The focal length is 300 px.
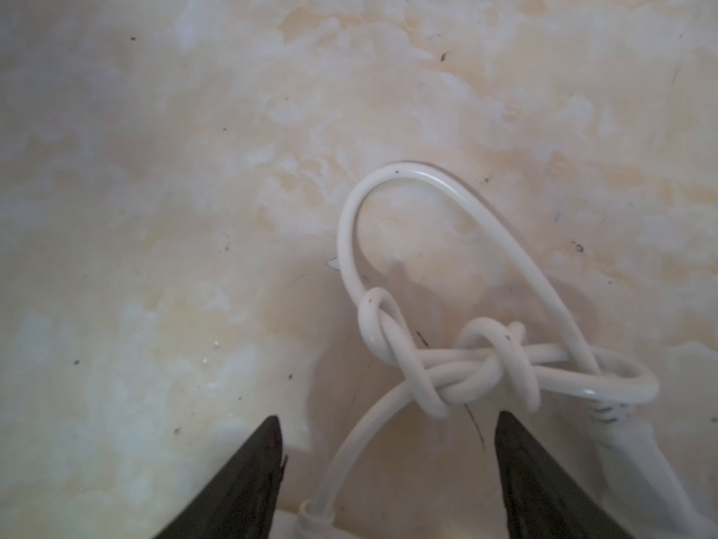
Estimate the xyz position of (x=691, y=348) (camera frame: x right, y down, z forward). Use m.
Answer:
(0.131, 0.029, 0.107)

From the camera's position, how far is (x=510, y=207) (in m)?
0.122

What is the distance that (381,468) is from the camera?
0.369 ft

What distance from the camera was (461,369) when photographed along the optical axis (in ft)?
0.297

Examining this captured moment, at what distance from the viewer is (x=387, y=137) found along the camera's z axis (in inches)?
5.20

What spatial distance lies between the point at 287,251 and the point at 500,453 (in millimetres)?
103

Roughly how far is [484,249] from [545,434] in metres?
0.070

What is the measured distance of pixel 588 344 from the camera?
111 mm

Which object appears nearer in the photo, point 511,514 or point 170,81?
point 511,514

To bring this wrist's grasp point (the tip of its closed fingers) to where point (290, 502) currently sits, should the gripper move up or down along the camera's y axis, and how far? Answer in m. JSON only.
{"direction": "down", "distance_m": 0.031}

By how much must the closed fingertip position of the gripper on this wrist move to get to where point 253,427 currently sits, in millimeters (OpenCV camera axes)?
(-47, 8, 24)

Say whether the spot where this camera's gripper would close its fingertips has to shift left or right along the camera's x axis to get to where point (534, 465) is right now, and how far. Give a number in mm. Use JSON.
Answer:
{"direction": "right", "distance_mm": 36}

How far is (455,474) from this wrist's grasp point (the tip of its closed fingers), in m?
0.038

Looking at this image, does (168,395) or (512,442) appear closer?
(512,442)

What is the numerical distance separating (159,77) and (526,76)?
0.557 feet

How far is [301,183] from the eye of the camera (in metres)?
0.132

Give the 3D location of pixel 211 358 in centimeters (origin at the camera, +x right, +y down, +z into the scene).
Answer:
(-5.7, 3.3, 12.5)

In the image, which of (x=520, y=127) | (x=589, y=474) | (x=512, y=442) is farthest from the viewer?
(x=520, y=127)

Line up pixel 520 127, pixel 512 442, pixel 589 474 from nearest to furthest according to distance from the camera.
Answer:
pixel 512 442, pixel 589 474, pixel 520 127

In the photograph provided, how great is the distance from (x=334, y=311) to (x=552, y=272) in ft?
0.296

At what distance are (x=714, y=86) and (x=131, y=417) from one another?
282mm

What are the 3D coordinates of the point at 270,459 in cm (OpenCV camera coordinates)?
(-2.6, 5.3, 9.4)

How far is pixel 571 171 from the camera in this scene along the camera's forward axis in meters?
0.122

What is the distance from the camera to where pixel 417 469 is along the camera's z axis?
0.111 metres

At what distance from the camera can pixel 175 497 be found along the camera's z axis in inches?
4.66

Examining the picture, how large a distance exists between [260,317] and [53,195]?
10.5 cm
